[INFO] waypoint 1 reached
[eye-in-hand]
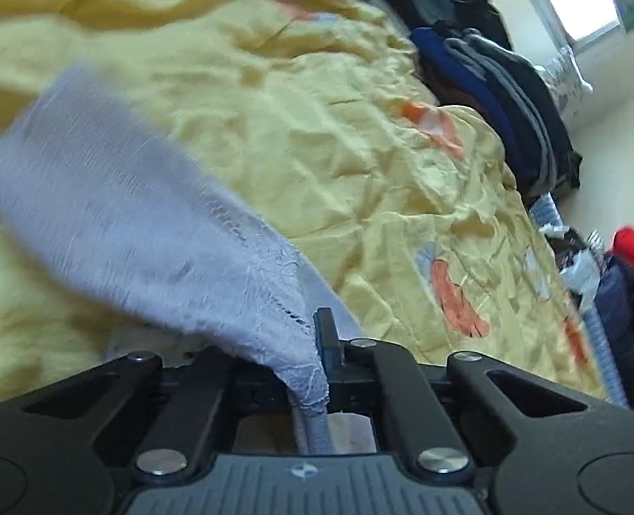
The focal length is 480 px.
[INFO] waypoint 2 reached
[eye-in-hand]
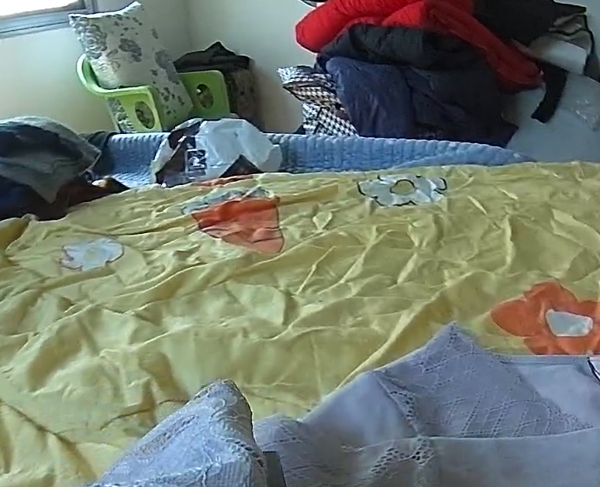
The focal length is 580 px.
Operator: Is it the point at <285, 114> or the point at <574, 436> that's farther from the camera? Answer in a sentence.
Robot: The point at <285, 114> lies farther out.
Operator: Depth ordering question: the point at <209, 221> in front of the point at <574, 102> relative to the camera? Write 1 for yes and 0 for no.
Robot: 1
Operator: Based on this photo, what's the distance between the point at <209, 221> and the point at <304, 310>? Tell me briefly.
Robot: Estimated: 20.9 centimeters.
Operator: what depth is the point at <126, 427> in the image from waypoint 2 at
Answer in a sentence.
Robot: I'd estimate 26.6 centimeters.
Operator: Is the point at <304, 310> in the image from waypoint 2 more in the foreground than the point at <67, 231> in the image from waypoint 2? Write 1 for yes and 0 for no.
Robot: 1
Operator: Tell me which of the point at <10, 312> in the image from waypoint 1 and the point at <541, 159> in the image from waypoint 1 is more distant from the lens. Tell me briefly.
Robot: the point at <541, 159> in the image from waypoint 1
